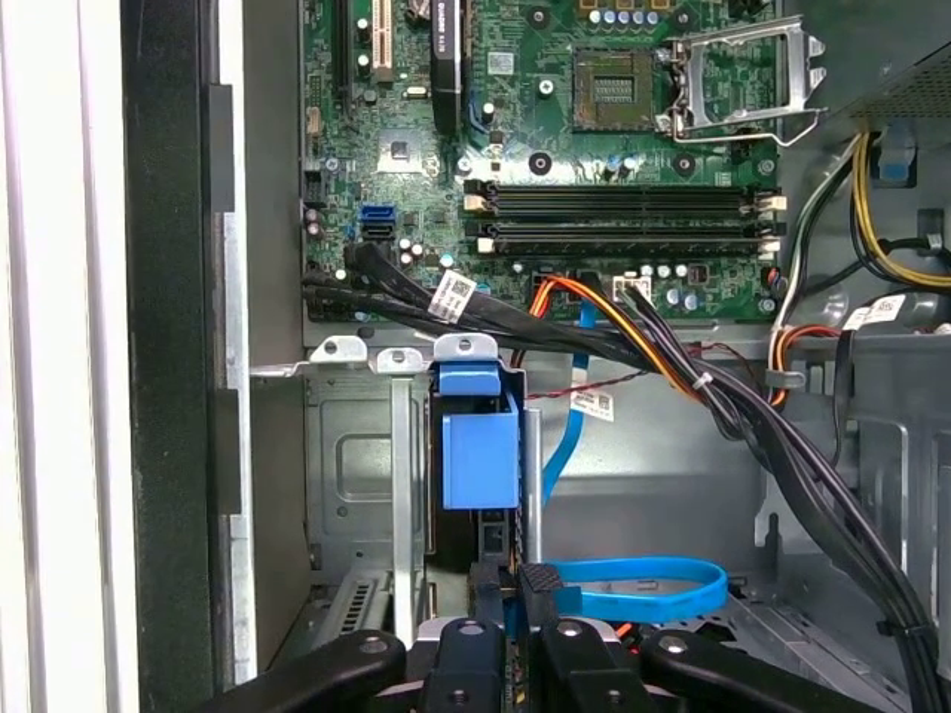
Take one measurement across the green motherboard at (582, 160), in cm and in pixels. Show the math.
Actual size ≈ 24.4 cm
Edges: (303, 160), (776, 160)
Size in pixels = 776 − 303 = 473 px
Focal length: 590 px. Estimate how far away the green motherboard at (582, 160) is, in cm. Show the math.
Distance = focal length × actual size / size in pixels = 590 × 24.4 / 473 = 30.4 cm
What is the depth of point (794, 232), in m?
0.314
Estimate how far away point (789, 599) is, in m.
0.306
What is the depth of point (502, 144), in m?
0.302
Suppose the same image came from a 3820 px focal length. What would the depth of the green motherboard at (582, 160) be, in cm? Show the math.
Distance = focal length × actual size / size in pixels = 3820 × 24.4 / 473 = 197.1 cm
